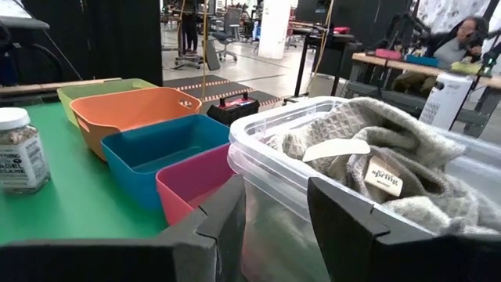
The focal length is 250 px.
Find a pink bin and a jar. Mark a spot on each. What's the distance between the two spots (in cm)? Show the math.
Pink bin: at (190, 179), depth ≈ 35.1 cm
Jar: at (25, 175), depth ≈ 32.7 cm
Difference in the image plane ≈ 21.2 cm
Depth difference = 35.1 − 32.7 = 2.4 cm
Total distance = √(difference in the image plane² + depth difference²) = √(21.2² + 2.4²) = 21.3 cm
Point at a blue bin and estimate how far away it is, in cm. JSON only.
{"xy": [142, 150], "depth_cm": 42.1}
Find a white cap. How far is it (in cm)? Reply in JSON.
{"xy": [14, 117], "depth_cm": 30.3}
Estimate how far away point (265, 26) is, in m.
5.31
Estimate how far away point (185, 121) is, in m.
0.47
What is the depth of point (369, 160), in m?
0.21
